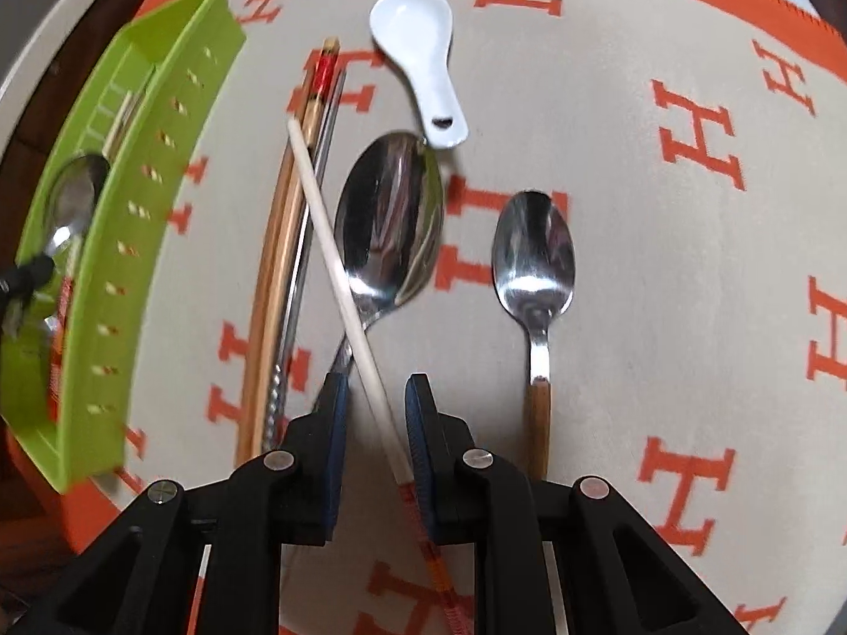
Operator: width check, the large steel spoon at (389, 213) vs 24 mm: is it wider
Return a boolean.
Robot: true
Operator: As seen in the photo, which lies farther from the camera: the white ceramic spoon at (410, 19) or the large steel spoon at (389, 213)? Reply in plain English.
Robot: Of the white ceramic spoon at (410, 19) and the large steel spoon at (389, 213), the one sitting further away is the white ceramic spoon.
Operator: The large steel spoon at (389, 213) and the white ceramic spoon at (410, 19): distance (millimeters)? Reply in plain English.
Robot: Between the large steel spoon at (389, 213) and the white ceramic spoon at (410, 19), the distance is 107 mm.
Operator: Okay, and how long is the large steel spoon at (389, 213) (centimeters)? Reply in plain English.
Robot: Tip to tip, the large steel spoon at (389, 213) measures about 6.4 cm.
